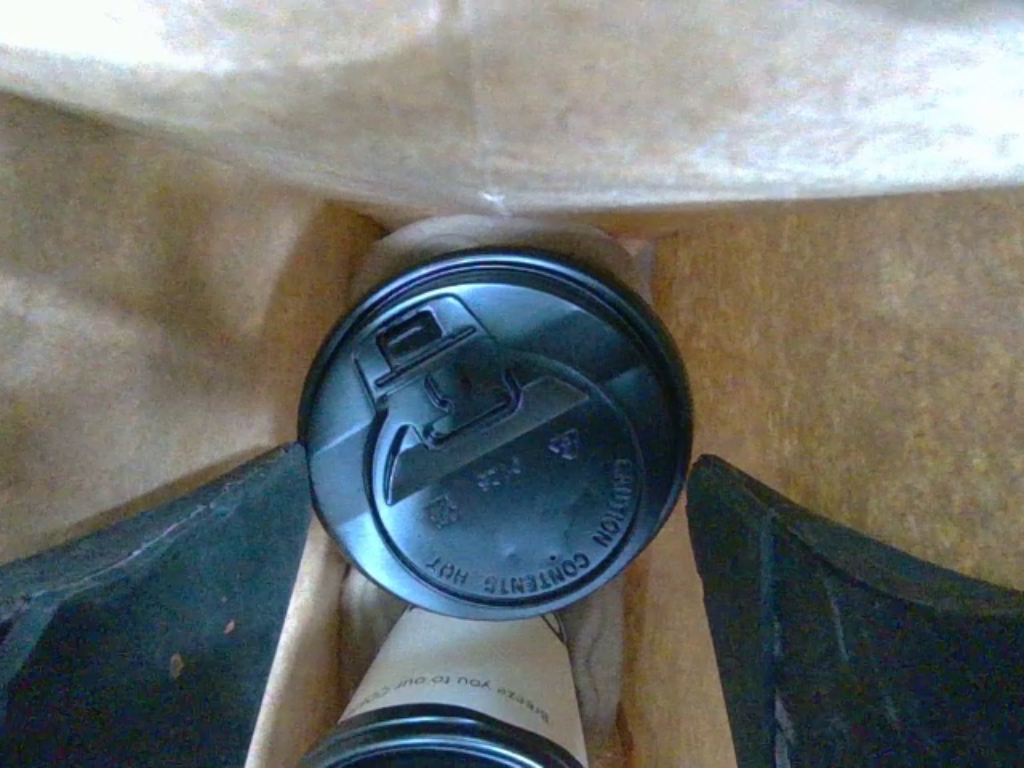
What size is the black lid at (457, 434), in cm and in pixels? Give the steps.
Actual span ≈ 8.2 cm
Edge pixels: (301, 434), (690, 434)
Span in the image = 690 − 301 = 389 px
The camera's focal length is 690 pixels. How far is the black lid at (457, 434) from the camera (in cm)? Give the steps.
Depth = focal length × actual span / span in the image = 690 × 8.2 / 389 = 14.5 cm
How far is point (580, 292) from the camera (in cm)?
13.9
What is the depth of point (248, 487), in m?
0.12
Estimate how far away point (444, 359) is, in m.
0.14
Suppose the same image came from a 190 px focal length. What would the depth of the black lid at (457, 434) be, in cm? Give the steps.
Depth = focal length × actual span / span in the image = 190 × 8.2 / 389 = 4.0 cm
